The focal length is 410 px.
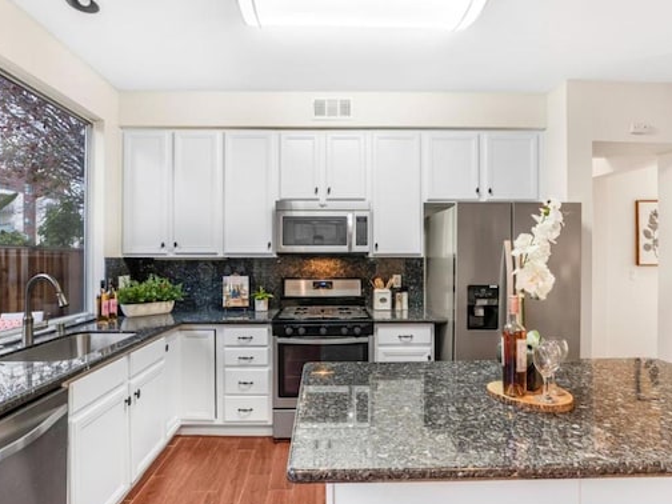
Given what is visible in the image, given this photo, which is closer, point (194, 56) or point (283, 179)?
point (194, 56)

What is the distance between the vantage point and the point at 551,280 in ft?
4.40

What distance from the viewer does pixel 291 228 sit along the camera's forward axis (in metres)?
3.41

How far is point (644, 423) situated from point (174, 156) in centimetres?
344

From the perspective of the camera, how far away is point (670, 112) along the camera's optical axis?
11.0 ft

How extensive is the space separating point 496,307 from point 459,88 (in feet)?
5.93

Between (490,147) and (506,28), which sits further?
(490,147)

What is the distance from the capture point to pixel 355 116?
137 inches

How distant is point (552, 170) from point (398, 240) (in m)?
1.38

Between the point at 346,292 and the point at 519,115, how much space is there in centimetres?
213

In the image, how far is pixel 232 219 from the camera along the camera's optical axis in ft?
11.4

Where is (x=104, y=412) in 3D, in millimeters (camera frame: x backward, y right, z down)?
(-2045, -1169, 812)

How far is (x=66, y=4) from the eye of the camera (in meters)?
2.21

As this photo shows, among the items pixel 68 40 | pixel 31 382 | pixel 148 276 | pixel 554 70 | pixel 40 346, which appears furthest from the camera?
pixel 148 276

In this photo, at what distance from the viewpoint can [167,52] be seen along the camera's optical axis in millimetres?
2760

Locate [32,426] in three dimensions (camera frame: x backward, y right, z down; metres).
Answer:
(-1.51, -1.13, 0.65)

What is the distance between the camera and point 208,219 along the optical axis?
136 inches

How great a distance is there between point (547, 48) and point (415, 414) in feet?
8.66

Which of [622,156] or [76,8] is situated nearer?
[76,8]

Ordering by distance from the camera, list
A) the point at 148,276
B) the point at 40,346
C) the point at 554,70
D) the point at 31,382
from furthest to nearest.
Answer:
the point at 148,276, the point at 554,70, the point at 40,346, the point at 31,382

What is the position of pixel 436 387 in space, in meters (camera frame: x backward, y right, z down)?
(-1.53, 0.37, 0.50)

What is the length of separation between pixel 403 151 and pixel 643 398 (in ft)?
8.35

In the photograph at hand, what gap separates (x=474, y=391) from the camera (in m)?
1.48
